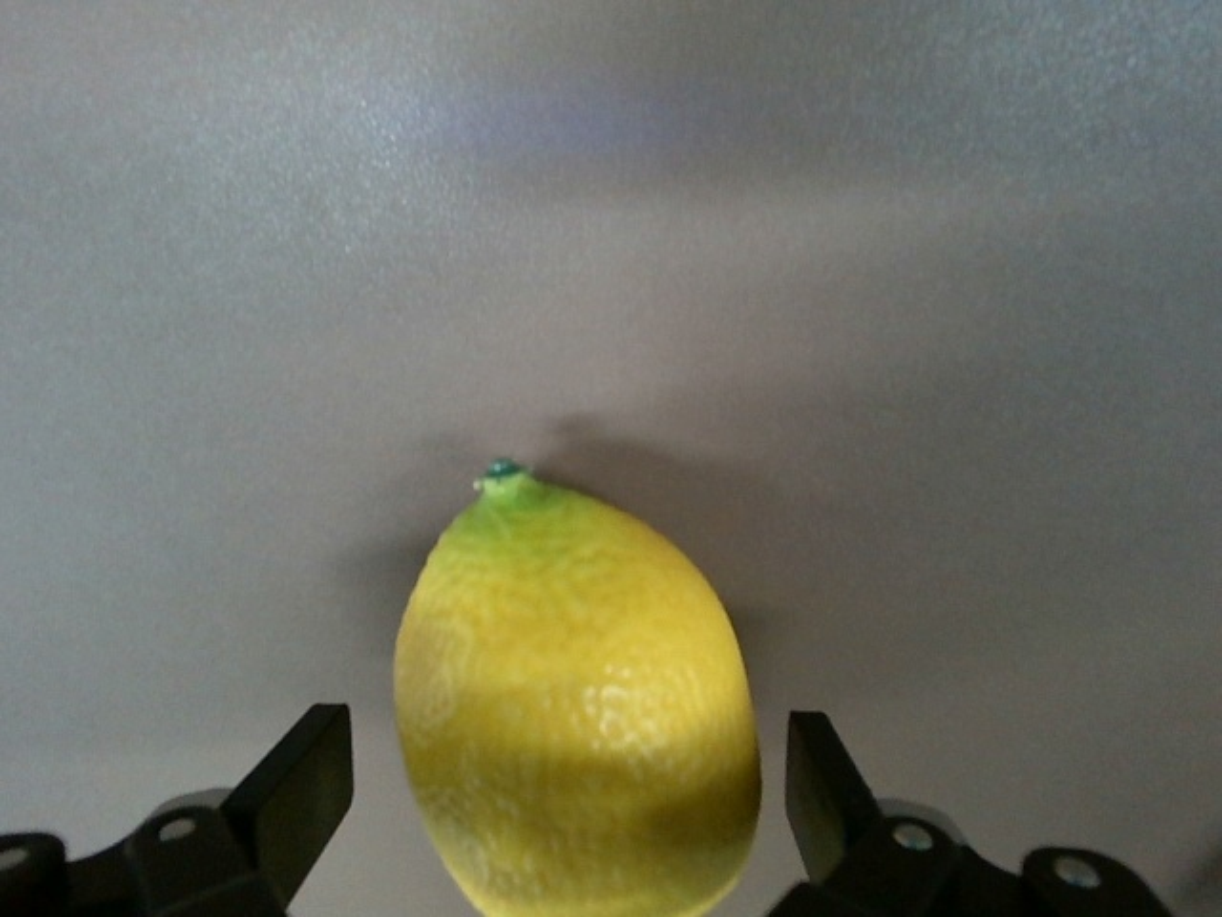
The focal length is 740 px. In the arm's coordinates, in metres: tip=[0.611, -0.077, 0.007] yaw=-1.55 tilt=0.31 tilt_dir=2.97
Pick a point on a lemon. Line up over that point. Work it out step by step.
Lemon: pixel (573, 709)
Going straight down, the gripper lands at: (576, 705)
Gap right in the picture ≈ 0.007 m
Gap up in the picture ≈ 0.047 m
Picture right, in the arm's axes = (cos(yaw), sin(yaw)) = (cos(-1.55), sin(-1.55)) = (0.021, -1.000)
Picture up, in the arm's axes = (-sin(yaw), cos(yaw)) = (1.000, 0.021)
Move = gap right · picture right + gap up · picture up = 0.007 · (0.021, -1.000) + 0.047 · (1.000, 0.021) = (0.047, -0.006) m
Goal = tip + move = (0.611, -0.077) + (0.047, -0.006) = (0.658, -0.083) m
Length of the move = √(0.047² + (-0.006)²) = 0.047 m
Already lined up (within 0.02 m)? 0.047 ≥ 0.02, so no
